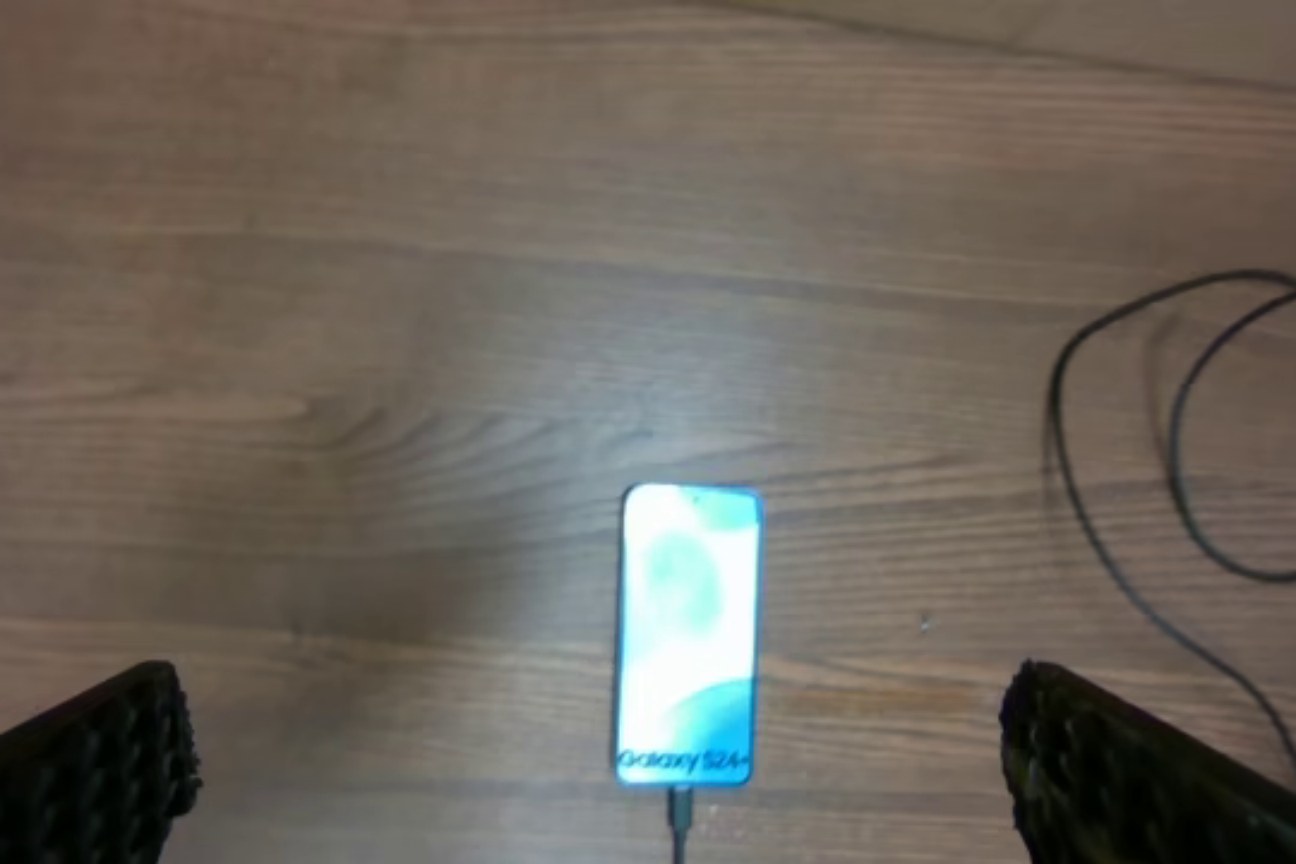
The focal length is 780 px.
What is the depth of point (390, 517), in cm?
41.3
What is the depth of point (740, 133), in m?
0.46
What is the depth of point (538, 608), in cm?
41.8
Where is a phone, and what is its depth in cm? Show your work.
Position in the image: (690, 562)
Edges: (682, 784), (693, 486)
Size in the image = √((693 − 682)² + (784 − 486)²) = 298 px
Physical size ≈ 15.8 cm
Depth = focal length × physical size / size in the image = 780 × 15.8 / 298 = 41.4 cm
